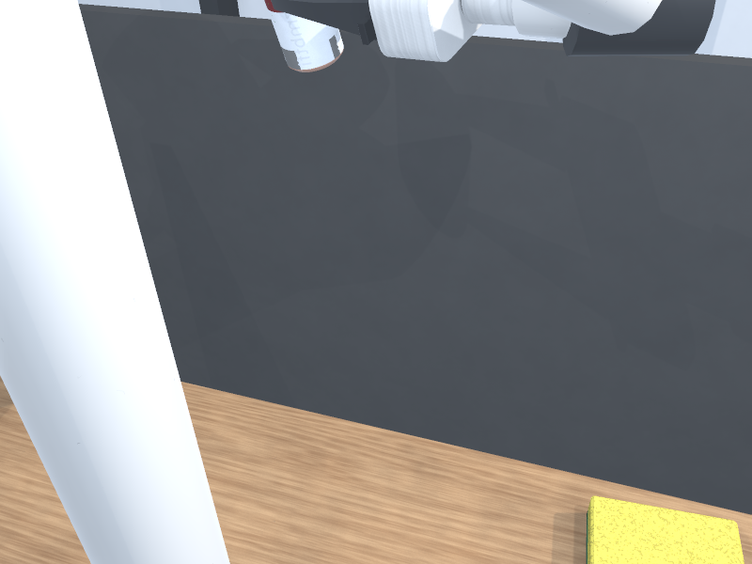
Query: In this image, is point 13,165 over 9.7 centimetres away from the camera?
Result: yes
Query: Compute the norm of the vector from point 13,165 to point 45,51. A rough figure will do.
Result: roughly 3 centimetres
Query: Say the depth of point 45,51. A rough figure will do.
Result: roughly 16 centimetres
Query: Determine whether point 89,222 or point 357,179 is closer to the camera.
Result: point 89,222
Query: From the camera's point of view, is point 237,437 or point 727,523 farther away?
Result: point 237,437
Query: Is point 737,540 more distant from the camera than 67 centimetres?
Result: no
